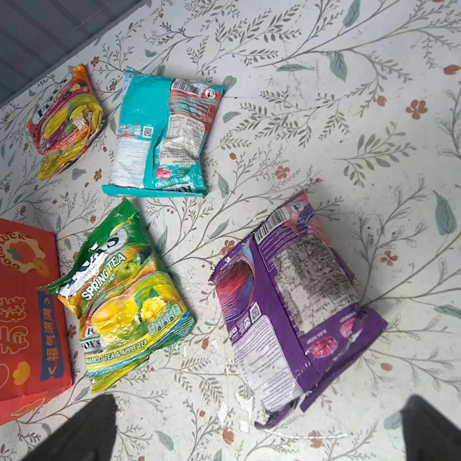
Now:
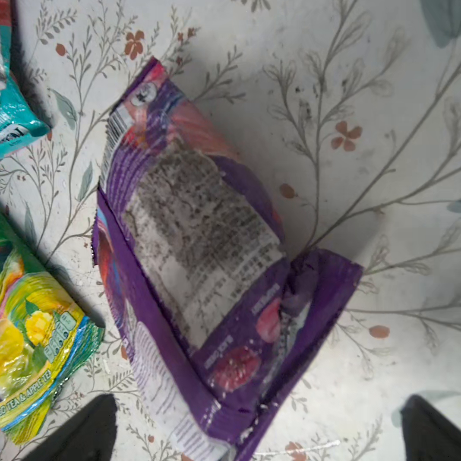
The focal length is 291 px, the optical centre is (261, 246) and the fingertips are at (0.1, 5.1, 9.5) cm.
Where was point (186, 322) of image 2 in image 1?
[301, 319]
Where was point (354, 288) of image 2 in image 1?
[379, 334]
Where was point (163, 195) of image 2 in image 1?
[302, 257]
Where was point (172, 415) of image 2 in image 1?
[269, 372]
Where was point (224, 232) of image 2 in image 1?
[332, 282]
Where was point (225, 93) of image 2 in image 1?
[329, 215]
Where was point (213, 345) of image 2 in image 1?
[314, 332]
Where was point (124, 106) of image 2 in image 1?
[285, 208]
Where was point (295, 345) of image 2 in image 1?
[347, 351]
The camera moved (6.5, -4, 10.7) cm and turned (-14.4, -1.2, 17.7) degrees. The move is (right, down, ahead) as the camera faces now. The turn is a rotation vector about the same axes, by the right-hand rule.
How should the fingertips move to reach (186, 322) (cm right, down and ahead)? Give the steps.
Match in image 1: (301, 319)
Lens distortion: small
With the camera's turn undone = (301, 319) rotated by (14.4, 1.2, -17.7) degrees = (315, 230)
Disparity in x = 315 - 186 = 129 px
Pixels from centre = 315 - 261 = 54 px
Depth = (focal length * move right - pixels from centre * move ahead) / disparity = (291 * 6.5 - 54 * 10.7) / 129 = (1891.5 - 577.8) / 129 = 1313.7 / 129 = 10.2 cm
Right of the camera ~ -2.6 cm
Down from the camera ~ 2.5 cm
Offset = (right, down, depth) - fingertips = (-2.6, 2.5, 10.2) - (0.1, 5.1, 9.5) = (-2.7, -2.6, 0.7) cm
Between the fingers? no
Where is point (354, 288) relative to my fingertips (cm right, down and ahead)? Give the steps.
Match in image 1: (379, 334)
Lens distortion: small, but non-square pixels can throw off triangulation
Depth ~ 10.9 cm
Right of the camera = (x - centre x) * depth / focal length = (354 - 261) * 10.9 / 291 = 3.5 cm
Down from the camera = (y - centre y) * depth / focal length = (288 - 246) * 10.9 / 291 = 1.6 cm
Offset = (right, down, depth) - fingertips = (3.5, 1.6, 10.9) - (0.1, 5.1, 9.5) = (3.4, -3.5, 1.4) cm
Between the fingers? no
